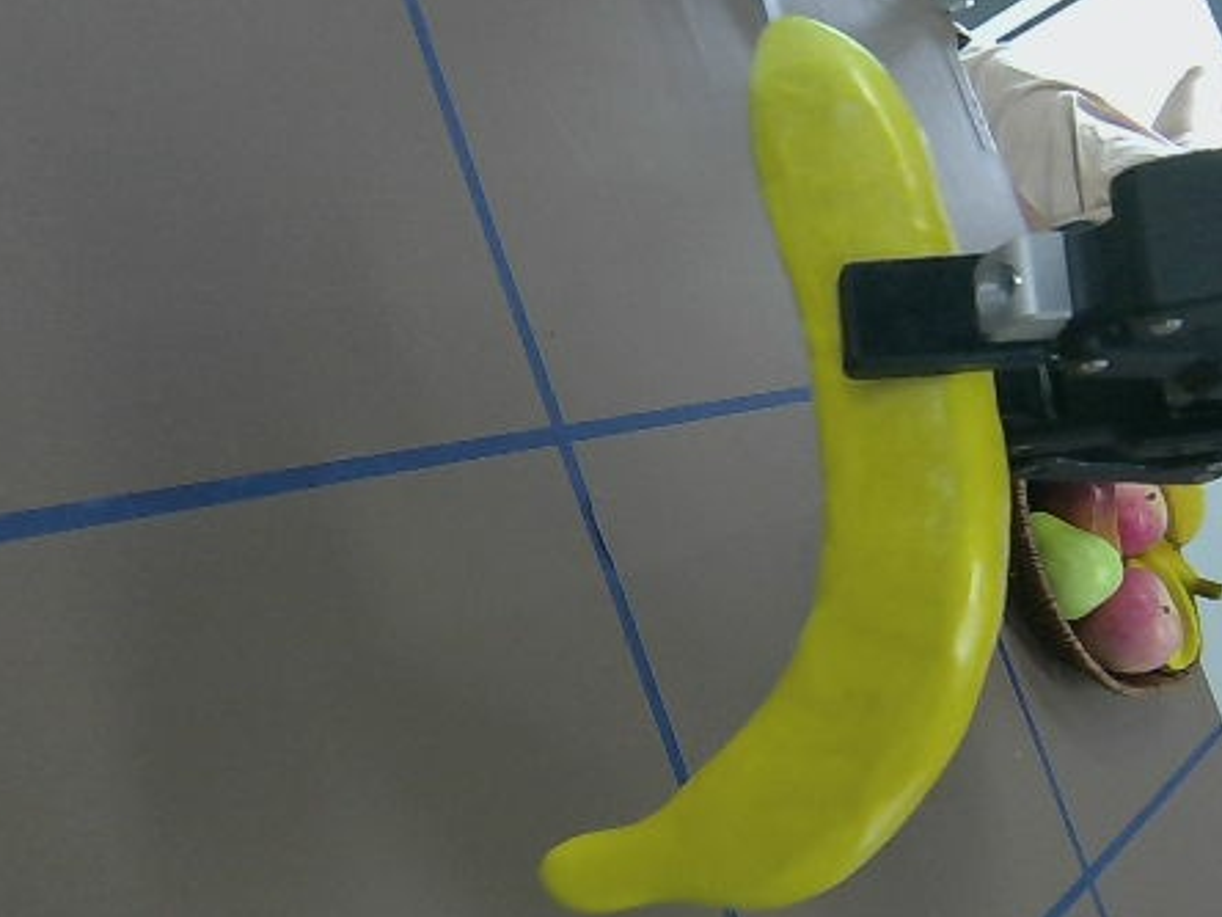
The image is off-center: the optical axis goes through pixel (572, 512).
In the camera's frame, with x right, y down, z forward, what is the (x, y, z) position of the green pear in inches?
Answer: (15.2, 1.5, 38.0)
